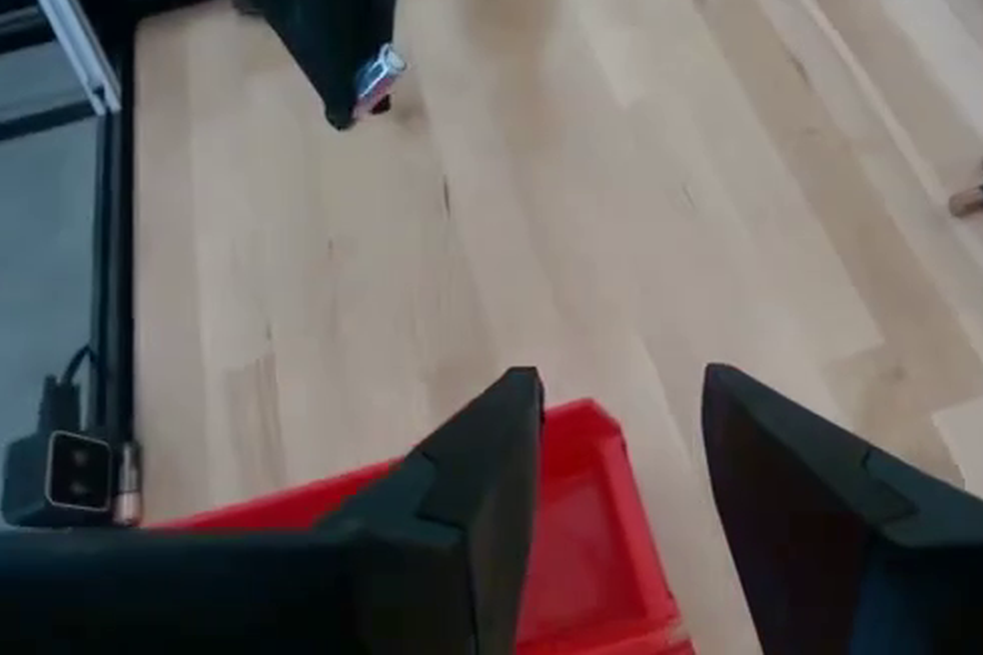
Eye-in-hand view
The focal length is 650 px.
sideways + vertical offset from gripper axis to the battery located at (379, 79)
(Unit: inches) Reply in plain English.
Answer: Move 3.5 inches left and 1.7 inches up.
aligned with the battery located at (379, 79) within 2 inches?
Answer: no
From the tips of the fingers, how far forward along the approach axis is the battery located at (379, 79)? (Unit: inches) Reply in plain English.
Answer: The battery located at (379, 79): 7.6 inches.
